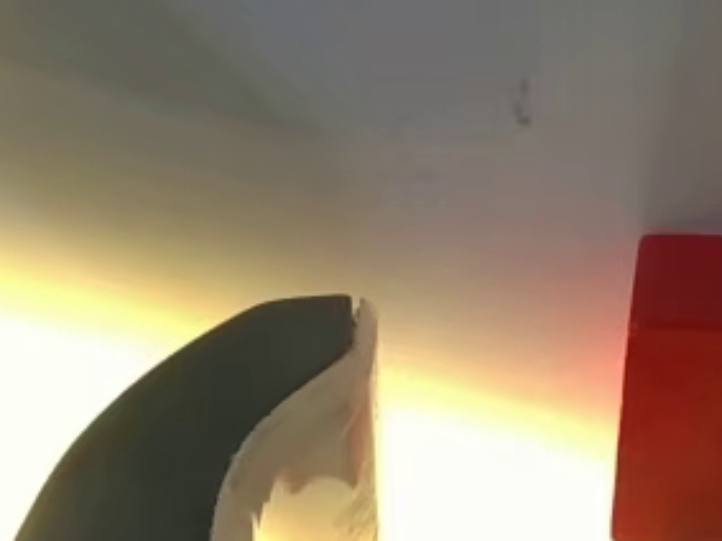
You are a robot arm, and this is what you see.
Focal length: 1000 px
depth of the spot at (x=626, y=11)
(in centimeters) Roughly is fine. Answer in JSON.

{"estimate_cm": 17}

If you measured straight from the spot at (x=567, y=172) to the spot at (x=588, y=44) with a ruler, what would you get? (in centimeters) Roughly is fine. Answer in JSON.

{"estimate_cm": 2}

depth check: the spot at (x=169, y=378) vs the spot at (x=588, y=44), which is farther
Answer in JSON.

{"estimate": "spot at (x=588, y=44)"}

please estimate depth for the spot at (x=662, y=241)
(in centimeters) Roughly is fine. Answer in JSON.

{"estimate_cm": 18}

